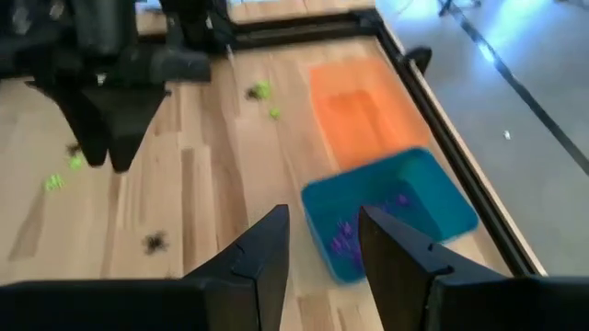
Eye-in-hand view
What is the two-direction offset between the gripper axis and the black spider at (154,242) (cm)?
left by 20.2, then down by 17.5
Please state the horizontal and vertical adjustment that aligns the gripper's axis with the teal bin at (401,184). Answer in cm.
right by 13.7, then down by 12.4
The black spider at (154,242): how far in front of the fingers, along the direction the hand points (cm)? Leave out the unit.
23.1
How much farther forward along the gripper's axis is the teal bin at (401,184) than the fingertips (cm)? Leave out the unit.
30.4
